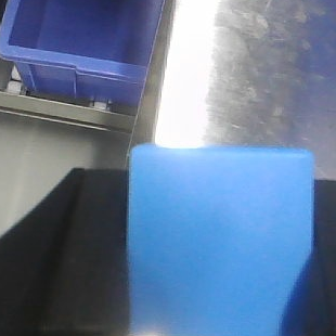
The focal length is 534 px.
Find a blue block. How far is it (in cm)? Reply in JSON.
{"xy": [221, 243], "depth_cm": 9.7}
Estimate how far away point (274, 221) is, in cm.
9.7
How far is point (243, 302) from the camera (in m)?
0.10
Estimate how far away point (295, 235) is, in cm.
9.8
